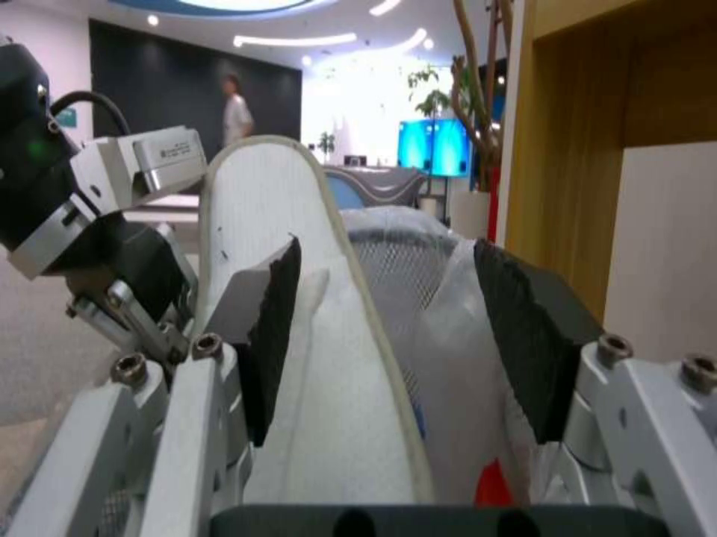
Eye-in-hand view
<question>1800 mm: is the point at (557, 122) farther than that from the camera? Write 1 for yes and 0 for no.</question>
<answer>0</answer>
<question>what depth is the point at (631, 210) at</question>
<answer>1107 mm</answer>
<question>Taking the point at (91, 237) as the closer one, how much farther is the point at (597, 268)?</question>
<answer>713 mm</answer>
<question>If I'm looking through this camera, how far away is the point at (686, 256)?</question>
<answer>994 mm</answer>
